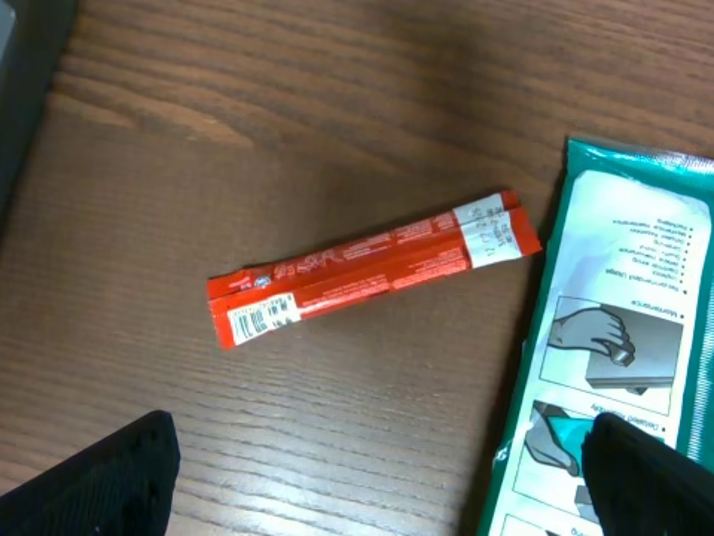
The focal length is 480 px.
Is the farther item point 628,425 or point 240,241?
point 240,241

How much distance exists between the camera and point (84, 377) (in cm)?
23.4

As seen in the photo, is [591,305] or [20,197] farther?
[20,197]

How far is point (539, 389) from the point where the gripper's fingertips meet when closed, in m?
0.132

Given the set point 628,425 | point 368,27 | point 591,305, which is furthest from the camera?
point 368,27

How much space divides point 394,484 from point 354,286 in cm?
9.5

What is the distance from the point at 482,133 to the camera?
0.795 feet

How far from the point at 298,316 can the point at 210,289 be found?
0.045 m

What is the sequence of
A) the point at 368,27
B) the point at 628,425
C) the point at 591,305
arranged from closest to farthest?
1. the point at 628,425
2. the point at 591,305
3. the point at 368,27

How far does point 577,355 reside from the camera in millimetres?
200

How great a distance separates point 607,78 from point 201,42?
210mm

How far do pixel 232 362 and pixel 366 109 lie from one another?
141 mm

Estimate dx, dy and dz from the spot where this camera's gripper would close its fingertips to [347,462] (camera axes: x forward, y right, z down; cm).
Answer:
(13.2, -0.7, 5.8)

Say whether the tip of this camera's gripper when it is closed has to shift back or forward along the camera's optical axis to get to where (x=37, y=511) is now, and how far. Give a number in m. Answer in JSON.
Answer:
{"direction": "back", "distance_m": 0.033}

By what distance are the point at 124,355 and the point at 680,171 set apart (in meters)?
0.280

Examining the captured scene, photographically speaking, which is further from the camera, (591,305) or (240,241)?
(240,241)

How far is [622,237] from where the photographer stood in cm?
20.9

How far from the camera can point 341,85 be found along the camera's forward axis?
246 mm

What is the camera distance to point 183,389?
9.14 inches

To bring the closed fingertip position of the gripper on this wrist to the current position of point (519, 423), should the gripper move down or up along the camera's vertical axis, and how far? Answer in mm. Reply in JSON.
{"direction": "down", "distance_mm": 32}

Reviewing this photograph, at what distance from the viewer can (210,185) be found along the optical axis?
0.794 ft

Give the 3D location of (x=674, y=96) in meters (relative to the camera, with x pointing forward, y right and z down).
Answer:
(0.243, 0.165, -0.089)

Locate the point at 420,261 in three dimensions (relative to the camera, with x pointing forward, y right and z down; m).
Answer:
(0.227, 0.030, -0.003)

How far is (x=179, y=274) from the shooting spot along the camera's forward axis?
23.8 centimetres

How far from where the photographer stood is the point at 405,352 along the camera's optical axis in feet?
0.762

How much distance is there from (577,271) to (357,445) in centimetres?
12.9

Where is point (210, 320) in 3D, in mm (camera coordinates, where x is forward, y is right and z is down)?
(235, -70, 25)
